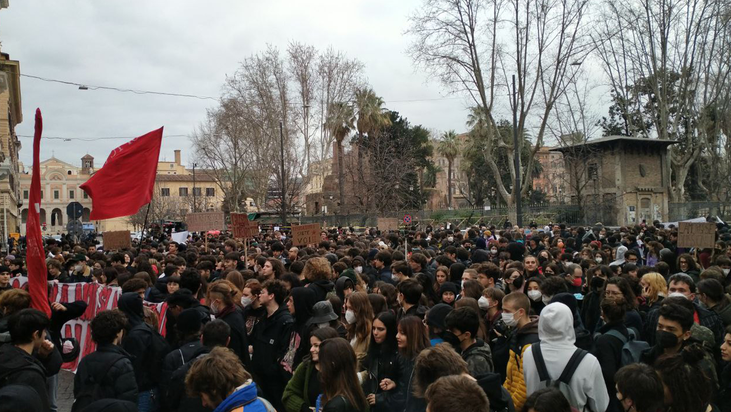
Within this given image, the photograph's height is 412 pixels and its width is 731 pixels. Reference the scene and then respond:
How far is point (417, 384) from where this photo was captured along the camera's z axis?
3.48 m

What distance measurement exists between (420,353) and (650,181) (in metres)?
46.5

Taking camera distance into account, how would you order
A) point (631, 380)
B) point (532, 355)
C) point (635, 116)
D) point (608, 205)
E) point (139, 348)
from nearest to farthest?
point (631, 380) → point (532, 355) → point (139, 348) → point (608, 205) → point (635, 116)

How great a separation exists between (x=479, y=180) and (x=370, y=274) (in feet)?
176

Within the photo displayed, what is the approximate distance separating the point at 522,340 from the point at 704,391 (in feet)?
4.24

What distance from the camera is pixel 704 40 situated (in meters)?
33.6

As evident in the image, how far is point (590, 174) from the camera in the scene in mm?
45656

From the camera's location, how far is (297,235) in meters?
13.3

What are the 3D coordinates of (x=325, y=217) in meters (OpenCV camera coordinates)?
(-2.54, 0.75, 39.81)

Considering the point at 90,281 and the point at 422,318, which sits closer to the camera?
the point at 422,318

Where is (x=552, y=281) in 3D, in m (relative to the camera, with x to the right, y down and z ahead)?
(1.83, 0.74, 6.12)

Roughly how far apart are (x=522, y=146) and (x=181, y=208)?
4962 cm

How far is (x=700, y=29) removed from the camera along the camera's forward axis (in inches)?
1323

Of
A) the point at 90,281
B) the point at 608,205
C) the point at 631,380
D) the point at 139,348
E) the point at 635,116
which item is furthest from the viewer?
the point at 635,116

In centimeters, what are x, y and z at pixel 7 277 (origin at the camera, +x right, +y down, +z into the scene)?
(-475, 95, 827)

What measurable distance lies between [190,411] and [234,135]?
4150cm

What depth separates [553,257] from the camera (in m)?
10.3

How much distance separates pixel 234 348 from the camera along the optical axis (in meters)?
5.49

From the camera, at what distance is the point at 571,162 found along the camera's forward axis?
144 ft

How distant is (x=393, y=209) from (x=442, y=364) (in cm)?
4297

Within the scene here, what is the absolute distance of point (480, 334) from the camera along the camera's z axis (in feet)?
16.6

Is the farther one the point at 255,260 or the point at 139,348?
the point at 255,260

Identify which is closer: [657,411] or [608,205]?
[657,411]
